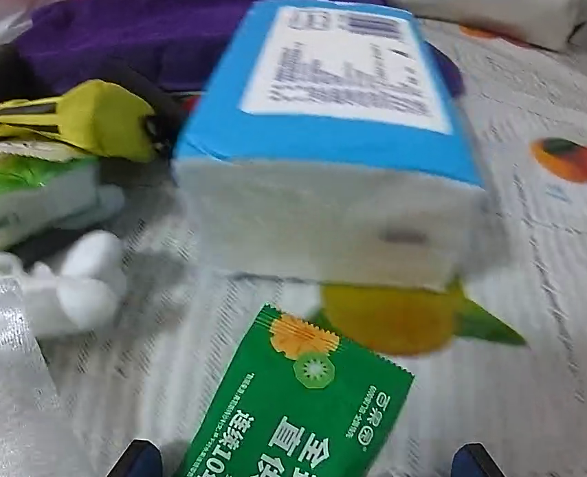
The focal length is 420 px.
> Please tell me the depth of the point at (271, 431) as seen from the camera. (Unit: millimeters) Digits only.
104
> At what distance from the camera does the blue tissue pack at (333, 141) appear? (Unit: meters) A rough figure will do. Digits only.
0.12
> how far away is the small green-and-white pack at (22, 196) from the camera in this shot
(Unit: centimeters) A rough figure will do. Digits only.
13
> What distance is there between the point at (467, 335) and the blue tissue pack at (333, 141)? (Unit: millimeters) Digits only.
80
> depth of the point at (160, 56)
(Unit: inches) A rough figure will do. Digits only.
9
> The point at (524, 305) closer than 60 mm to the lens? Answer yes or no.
no
